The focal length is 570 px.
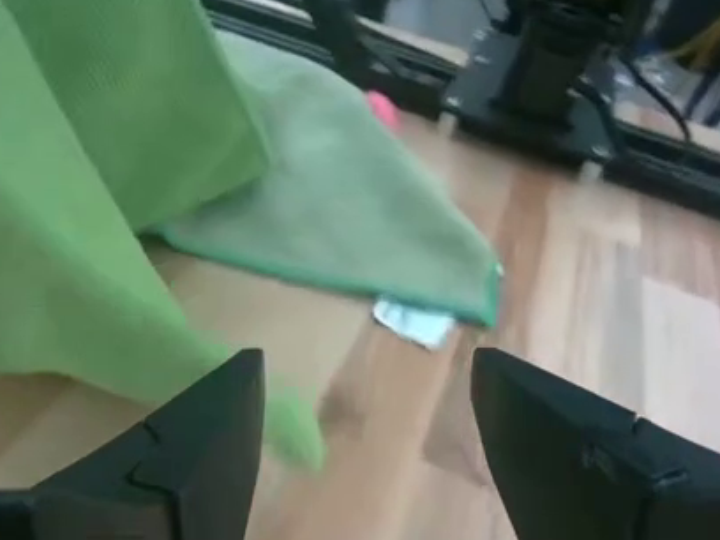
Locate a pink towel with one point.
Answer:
[375, 105]

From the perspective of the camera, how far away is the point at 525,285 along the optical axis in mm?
316

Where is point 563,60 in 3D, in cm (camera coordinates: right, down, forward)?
(13.8, -14.3, 40.1)

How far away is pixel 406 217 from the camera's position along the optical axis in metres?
0.310

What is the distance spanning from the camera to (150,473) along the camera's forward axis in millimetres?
59

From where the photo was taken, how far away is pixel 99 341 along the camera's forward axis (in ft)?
0.596

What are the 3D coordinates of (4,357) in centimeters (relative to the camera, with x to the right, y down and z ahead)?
(-12.5, 3.1, 19.1)

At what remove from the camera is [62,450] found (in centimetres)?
19.0

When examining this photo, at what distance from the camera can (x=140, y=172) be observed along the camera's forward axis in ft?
0.806

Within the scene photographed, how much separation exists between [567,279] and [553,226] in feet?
0.166

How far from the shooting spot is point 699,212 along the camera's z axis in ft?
1.365

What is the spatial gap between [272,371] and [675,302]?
0.233 meters

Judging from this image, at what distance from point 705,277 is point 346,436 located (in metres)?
0.259

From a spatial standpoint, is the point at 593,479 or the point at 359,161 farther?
the point at 359,161

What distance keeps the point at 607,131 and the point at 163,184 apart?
32.3cm

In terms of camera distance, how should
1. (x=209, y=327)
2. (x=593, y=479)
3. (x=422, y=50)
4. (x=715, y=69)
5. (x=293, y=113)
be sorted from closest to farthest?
(x=593, y=479) → (x=209, y=327) → (x=293, y=113) → (x=422, y=50) → (x=715, y=69)

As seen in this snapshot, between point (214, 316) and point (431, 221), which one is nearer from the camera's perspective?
point (214, 316)

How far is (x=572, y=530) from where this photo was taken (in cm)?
7.5
